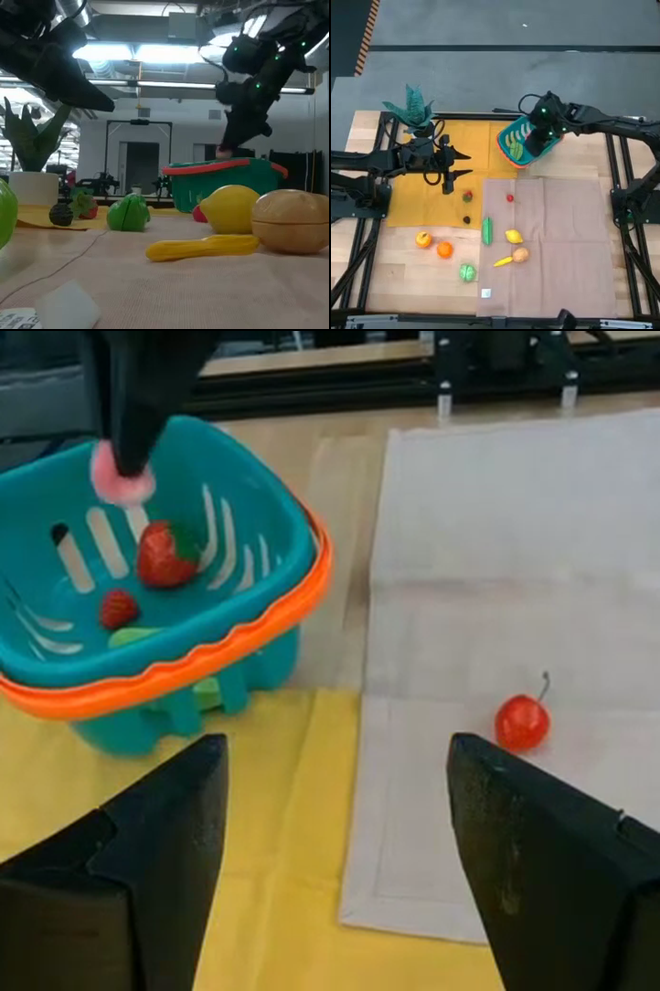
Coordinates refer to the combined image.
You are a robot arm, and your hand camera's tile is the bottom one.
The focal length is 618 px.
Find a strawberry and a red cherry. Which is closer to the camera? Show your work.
Strawberry: pixel (169, 555), depth ≈ 40.3 cm
Red cherry: pixel (523, 724), depth ≈ 28.3 cm
Compare the depths: 28.3 < 40.3
Answer: red cherry
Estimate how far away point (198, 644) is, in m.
0.258
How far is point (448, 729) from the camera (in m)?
0.306
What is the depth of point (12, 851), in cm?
29.3
